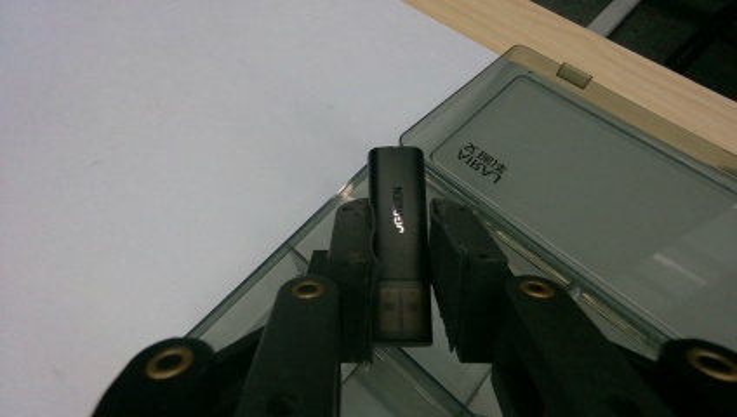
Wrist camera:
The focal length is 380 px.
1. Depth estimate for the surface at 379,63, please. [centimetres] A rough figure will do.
Approx. 25 centimetres.
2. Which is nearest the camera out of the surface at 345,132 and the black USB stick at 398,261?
The black USB stick at 398,261.
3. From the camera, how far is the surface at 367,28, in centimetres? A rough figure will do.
Approx. 27 centimetres.
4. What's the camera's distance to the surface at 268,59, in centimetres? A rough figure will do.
Approx. 25 centimetres.
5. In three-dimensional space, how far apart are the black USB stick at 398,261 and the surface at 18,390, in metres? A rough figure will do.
Approx. 0.19 metres.
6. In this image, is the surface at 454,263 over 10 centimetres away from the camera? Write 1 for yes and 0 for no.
0
